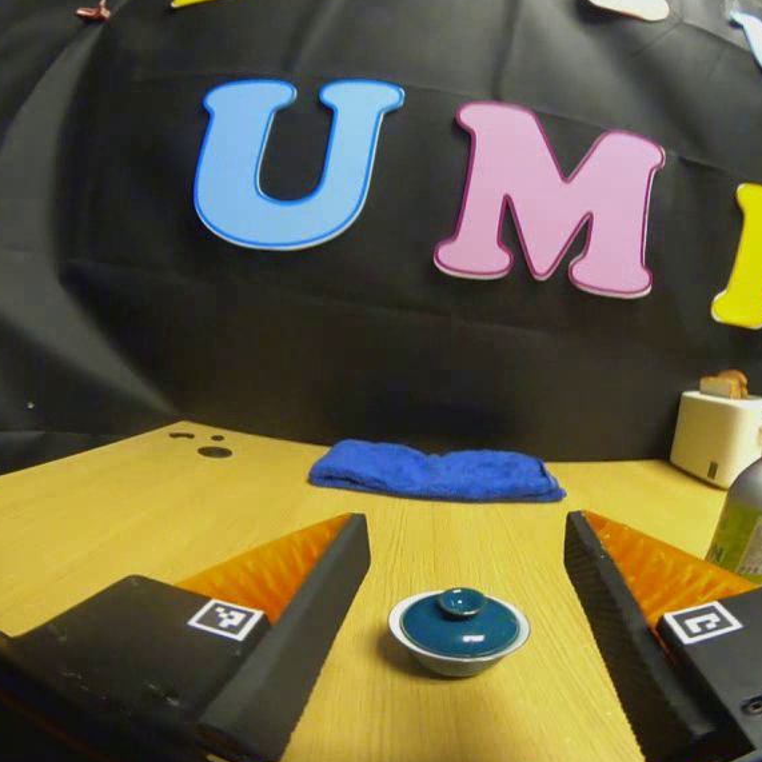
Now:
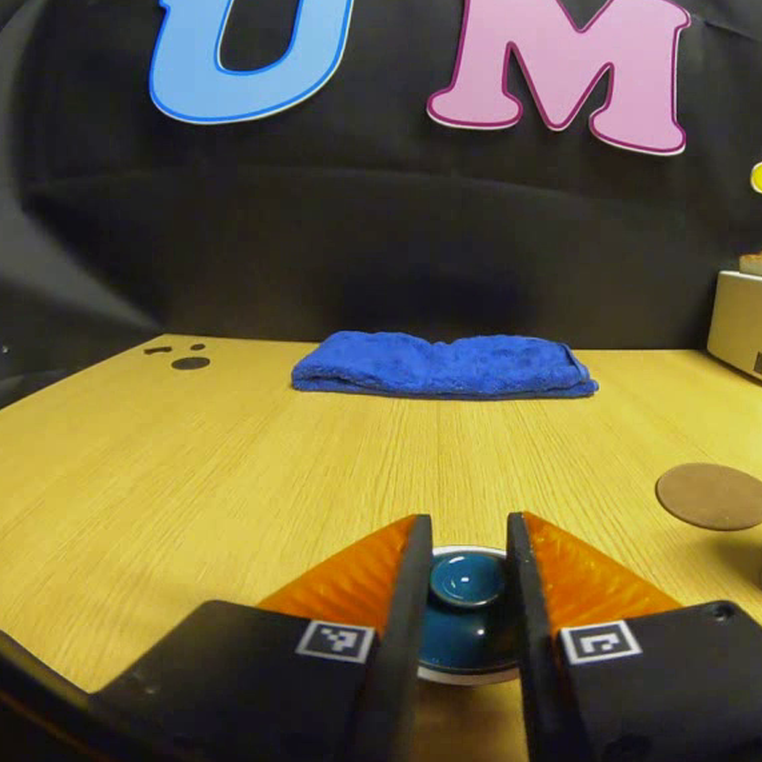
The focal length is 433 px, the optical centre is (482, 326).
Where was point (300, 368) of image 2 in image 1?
[317, 469]
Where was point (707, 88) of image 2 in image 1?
[675, 226]
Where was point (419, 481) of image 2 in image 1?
[418, 562]
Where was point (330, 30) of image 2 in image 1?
[356, 170]
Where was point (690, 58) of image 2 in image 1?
[661, 198]
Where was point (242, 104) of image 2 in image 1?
[277, 234]
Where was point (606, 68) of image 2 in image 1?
[586, 217]
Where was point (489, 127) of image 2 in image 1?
[484, 276]
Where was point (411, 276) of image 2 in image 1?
[411, 397]
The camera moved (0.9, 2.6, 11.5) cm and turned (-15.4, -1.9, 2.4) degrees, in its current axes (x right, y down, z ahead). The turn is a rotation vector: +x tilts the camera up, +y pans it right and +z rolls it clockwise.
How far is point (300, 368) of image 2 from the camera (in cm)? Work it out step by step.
In image 1: (317, 469)
Lens distortion: too large to triangulate
Depth by eye ≈ 46.6 cm
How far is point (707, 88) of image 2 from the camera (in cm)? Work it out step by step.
In image 1: (675, 226)
Lens distortion: too large to triangulate
Depth by eye ≈ 52.0 cm
